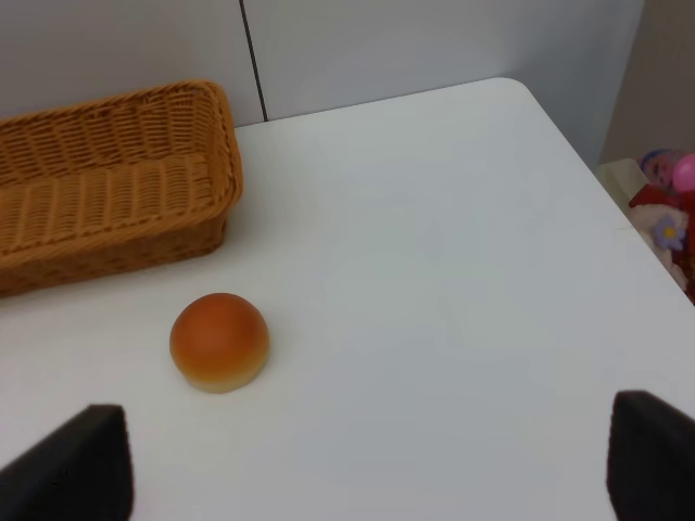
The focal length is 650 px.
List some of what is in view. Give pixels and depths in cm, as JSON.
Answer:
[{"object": "peach", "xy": [219, 341], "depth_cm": 43.7}]

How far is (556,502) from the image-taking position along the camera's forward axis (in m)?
0.39

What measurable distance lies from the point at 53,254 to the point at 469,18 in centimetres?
46.3

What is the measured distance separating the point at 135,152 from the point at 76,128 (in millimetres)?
57

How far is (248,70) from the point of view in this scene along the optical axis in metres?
0.66

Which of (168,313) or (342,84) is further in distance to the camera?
(342,84)

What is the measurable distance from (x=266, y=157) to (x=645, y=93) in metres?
1.31

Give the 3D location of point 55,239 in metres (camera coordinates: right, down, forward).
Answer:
(-0.215, -0.019, 0.490)

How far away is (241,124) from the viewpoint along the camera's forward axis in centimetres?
70.9

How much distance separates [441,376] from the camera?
1.497 feet

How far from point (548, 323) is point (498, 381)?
0.213ft

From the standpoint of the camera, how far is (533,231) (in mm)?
552

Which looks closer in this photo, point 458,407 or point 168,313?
point 458,407

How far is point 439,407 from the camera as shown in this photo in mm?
439

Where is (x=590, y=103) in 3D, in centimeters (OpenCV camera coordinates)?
(29.8, -19.8, 80.6)

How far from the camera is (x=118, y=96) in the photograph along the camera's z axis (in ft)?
2.07

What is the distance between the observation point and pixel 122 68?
2.068ft
